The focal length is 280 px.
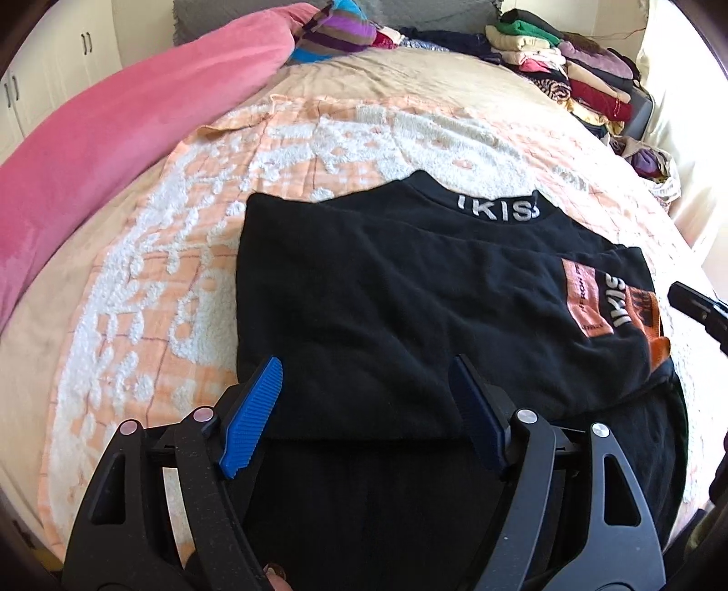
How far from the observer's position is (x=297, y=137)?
12.69 inches

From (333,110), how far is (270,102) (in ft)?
0.437

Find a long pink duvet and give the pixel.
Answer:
(113,136)

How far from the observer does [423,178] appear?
0.755ft

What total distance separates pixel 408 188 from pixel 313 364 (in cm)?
16.1

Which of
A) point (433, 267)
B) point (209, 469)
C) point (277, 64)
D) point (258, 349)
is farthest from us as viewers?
point (277, 64)

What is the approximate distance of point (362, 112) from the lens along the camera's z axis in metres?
0.356

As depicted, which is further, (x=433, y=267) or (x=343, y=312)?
(x=433, y=267)

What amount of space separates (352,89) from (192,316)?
1.782 feet

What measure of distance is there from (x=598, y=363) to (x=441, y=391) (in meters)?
0.120

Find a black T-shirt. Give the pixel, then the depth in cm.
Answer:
[386,309], 14.9 cm

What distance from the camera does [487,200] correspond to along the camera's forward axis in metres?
0.224

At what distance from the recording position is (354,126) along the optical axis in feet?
1.122

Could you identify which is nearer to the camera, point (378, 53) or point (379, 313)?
point (379, 313)

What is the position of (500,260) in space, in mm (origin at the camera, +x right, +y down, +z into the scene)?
(94, -21, 177)

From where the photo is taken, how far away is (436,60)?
0.816 meters

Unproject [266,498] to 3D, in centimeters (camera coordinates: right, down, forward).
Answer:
(-4.5, 9.6, 9.7)

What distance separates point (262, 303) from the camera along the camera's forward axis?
0.152 metres

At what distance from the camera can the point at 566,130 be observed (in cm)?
48.0
